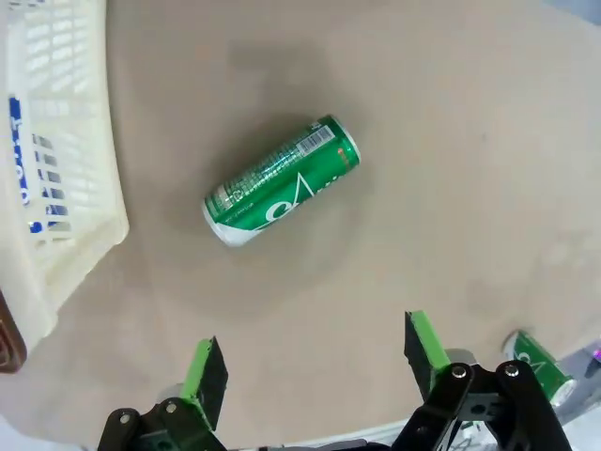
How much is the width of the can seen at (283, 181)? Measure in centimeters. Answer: Roughly 4.6 centimeters
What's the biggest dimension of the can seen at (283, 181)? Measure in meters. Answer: Roughly 0.131 meters
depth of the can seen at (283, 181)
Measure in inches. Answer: Roughly 10.3 inches
